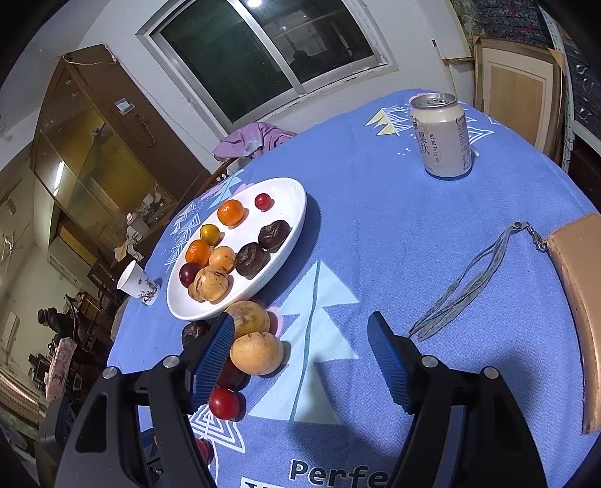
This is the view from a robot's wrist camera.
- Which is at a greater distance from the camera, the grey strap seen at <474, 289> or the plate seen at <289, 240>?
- The plate
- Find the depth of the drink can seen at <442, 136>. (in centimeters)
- About 18.2 cm
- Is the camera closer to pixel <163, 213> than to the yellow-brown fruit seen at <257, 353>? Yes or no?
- No
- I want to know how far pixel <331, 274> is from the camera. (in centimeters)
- About 22.8 cm
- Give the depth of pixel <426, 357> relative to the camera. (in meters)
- About 0.074 m
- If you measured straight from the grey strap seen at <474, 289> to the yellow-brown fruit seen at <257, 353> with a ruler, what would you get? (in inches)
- About 6.9 in
